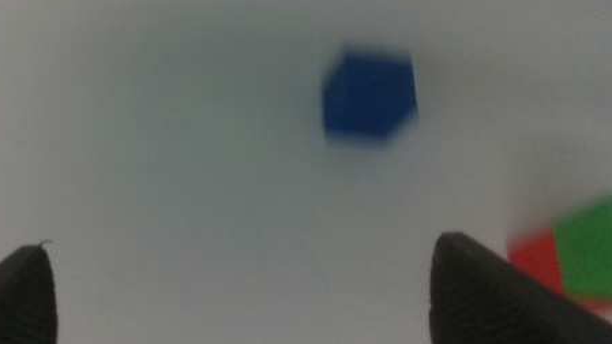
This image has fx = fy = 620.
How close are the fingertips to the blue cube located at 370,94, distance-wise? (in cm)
33.0 centimetres
